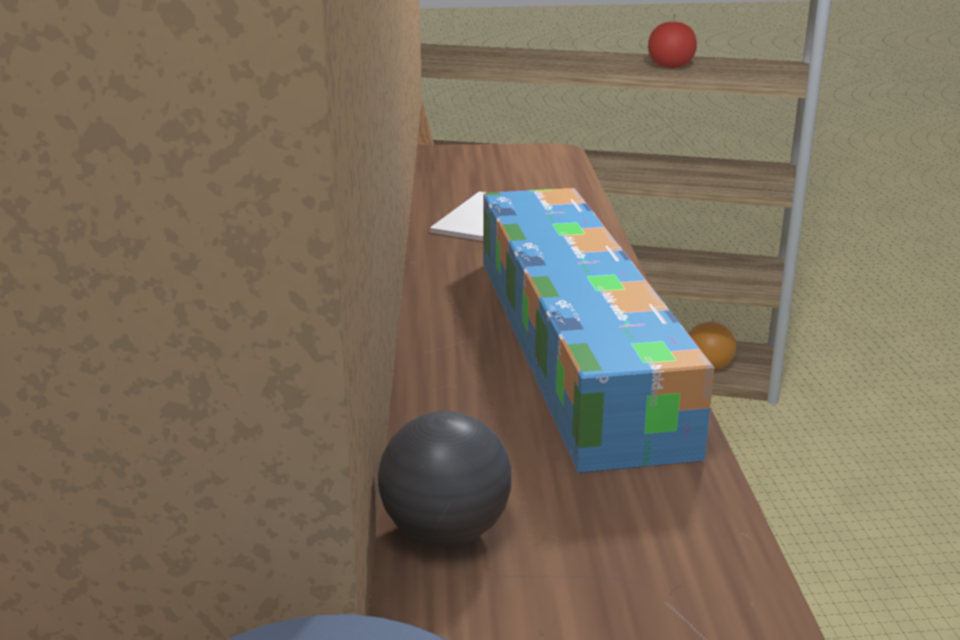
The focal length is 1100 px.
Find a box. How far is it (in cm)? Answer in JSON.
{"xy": [595, 335], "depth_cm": 37.8}
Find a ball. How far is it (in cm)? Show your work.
Location: (444, 478)
Opposite edges: (445, 411), (445, 545)
Span in the image = 545 - 411 = 134 px
Real span ≈ 3.8 cm
Distance from the camera = focal length * real span / span in the image = 1100 * 3.8 / 134 = 31.2 cm
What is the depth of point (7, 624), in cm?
27.1
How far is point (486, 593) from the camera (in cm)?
31.1
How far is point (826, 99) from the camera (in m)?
3.359
